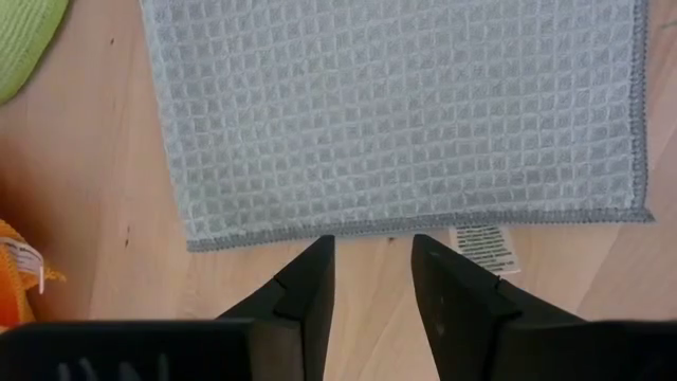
How far does the TCP still need to travel forward to reach the level of the green towel located at (40, 17) (millimetres)?
Answer: approx. 70 mm
Gripper-to-green towel located at (40, 17) alignment offset, please. Measure in millimetres.
Answer: left by 142 mm, then up by 77 mm
Report fingertip-to-grey cloth located at (370, 116) range. Measure in millimetres.
Answer: approx. 67 mm
